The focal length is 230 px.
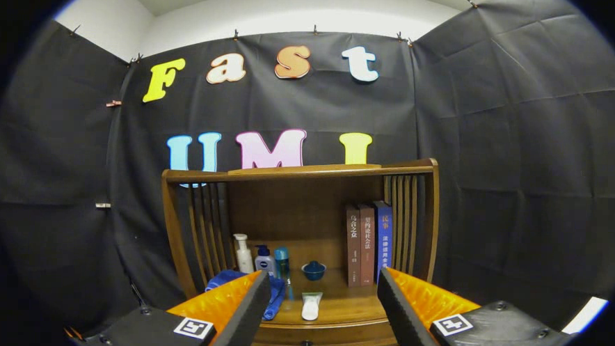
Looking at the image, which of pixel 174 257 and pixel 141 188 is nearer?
pixel 174 257

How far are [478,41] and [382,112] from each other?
69.2cm

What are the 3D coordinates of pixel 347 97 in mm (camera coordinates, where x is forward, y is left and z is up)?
(1090, -197, 440)

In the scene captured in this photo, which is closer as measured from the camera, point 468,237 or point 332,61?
point 468,237

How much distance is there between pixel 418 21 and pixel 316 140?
1.379 metres

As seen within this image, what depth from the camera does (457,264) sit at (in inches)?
30.75

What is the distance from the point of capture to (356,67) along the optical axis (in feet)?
3.642

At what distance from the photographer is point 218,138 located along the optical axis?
1.049 m

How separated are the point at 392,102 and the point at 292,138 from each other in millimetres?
571

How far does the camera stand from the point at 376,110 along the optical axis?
3.575ft

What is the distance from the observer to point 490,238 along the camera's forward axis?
2.103 ft

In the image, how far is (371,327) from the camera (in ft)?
1.197

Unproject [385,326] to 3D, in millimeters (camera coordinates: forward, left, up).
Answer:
(364, -162, -380)

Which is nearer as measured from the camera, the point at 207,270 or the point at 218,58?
the point at 207,270

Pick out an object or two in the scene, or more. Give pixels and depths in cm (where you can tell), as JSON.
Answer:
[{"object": "brown wooden cabinet", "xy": [318, 344], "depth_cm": 36.7}, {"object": "blue-capped bottle", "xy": [264, 260], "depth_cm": 61.1}, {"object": "blue cloth", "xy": [275, 292]}, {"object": "small blue bowl", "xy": [313, 270], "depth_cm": 60.9}, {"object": "white tube", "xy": [311, 305], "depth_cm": 45.9}, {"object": "countertop", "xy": [353, 311], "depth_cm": 42.9}]

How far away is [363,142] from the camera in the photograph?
1.071 m

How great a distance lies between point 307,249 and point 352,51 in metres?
1.198

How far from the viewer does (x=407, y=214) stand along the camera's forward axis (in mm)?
518
